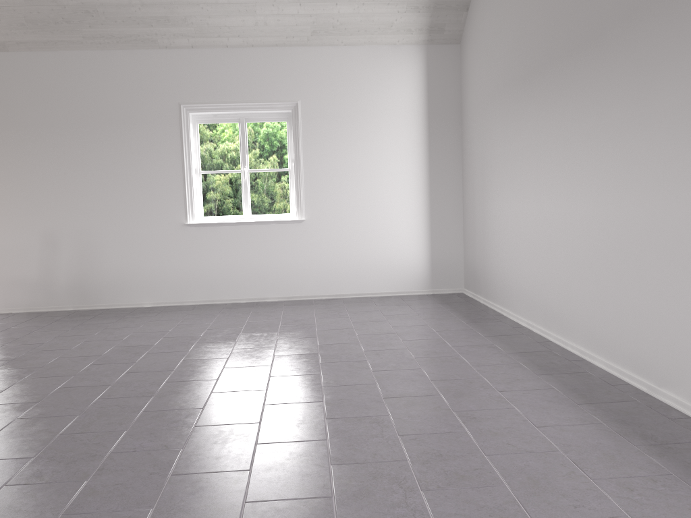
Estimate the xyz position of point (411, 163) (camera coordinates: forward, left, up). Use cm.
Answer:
(636, -70, 102)

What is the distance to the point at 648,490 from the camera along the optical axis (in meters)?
2.02

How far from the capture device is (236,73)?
616cm

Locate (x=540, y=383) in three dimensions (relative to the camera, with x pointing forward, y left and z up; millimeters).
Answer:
(3231, -1055, -672)

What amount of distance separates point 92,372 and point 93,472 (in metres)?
1.58

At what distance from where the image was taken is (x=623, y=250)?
3216 mm

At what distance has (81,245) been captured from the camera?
620cm

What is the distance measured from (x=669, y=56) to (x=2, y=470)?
337 centimetres

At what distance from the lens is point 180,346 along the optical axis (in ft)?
14.5

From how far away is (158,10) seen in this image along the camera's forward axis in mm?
5692

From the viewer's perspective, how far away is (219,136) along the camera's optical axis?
6.41 meters

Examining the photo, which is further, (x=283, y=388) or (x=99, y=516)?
(x=283, y=388)

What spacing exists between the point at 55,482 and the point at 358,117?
4.82 metres

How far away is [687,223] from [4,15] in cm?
597

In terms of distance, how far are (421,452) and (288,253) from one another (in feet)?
13.6

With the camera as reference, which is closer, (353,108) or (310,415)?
(310,415)

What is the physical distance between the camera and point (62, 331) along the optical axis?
16.8 feet

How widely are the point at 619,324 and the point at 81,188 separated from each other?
17.1ft

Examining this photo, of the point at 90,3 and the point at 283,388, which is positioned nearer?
the point at 283,388

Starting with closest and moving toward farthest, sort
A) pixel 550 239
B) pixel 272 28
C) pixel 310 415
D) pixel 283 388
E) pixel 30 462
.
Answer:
1. pixel 30 462
2. pixel 310 415
3. pixel 283 388
4. pixel 550 239
5. pixel 272 28

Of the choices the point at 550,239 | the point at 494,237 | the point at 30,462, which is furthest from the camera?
the point at 494,237

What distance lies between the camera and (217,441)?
2579 mm

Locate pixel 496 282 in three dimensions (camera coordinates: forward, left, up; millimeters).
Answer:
(5385, -1363, -210)
